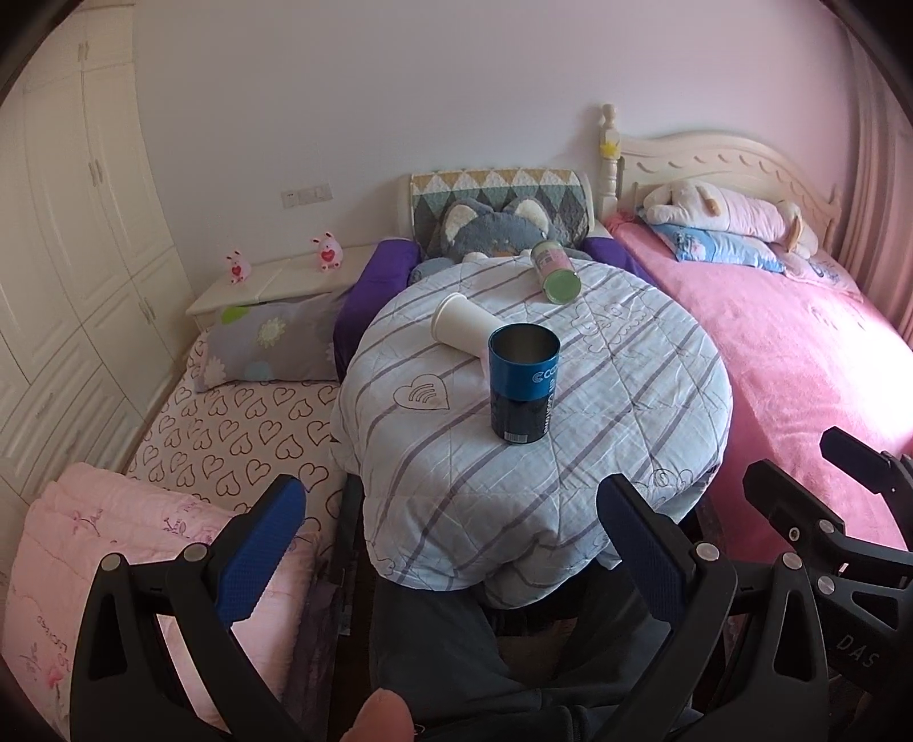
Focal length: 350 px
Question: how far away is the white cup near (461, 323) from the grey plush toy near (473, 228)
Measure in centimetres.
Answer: 82.6 centimeters

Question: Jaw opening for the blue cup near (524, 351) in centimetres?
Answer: 6.1 centimeters

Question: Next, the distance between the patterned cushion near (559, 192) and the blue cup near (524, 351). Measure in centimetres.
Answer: 113.5 centimeters

